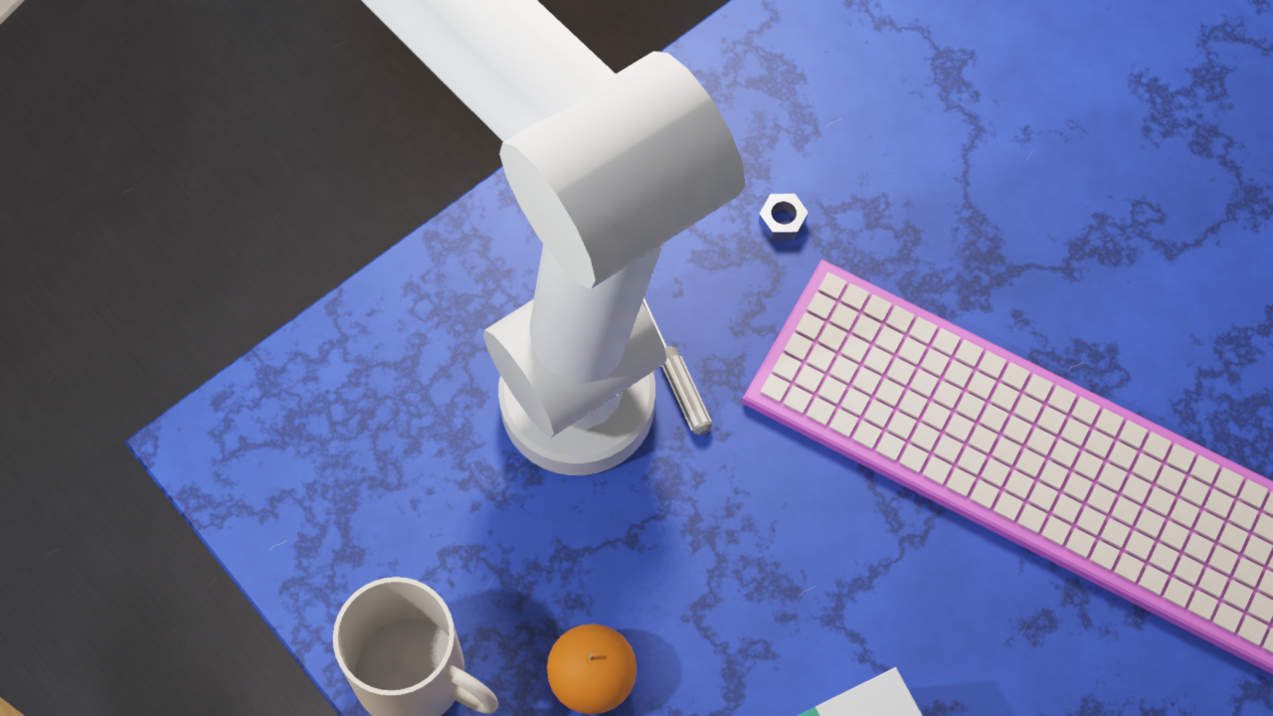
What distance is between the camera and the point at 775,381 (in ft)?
4.820

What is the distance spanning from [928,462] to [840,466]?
2.52 inches

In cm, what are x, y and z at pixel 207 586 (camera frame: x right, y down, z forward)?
(-48.2, 25.6, 222.6)

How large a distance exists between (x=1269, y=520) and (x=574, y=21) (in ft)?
4.335

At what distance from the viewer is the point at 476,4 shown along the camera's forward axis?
1.052 metres

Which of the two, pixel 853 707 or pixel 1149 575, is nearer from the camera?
pixel 853 707

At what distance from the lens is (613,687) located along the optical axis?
1349 mm

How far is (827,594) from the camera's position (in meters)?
1.425

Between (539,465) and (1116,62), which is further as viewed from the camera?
(1116,62)

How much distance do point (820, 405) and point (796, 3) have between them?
35.7cm

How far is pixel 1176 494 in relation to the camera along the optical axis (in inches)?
56.74

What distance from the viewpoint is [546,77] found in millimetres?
1025

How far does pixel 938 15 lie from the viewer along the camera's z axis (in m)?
1.610

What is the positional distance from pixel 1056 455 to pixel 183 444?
2.106 feet

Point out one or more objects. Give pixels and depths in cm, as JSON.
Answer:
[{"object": "screwdriver", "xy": [684, 387], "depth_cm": 146.9}, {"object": "mug", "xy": [405, 651], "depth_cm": 140.3}]

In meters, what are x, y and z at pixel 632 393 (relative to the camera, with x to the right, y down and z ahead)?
(-0.003, 0.026, 1.445)

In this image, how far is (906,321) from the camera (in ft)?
4.883

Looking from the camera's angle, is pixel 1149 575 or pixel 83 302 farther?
pixel 83 302
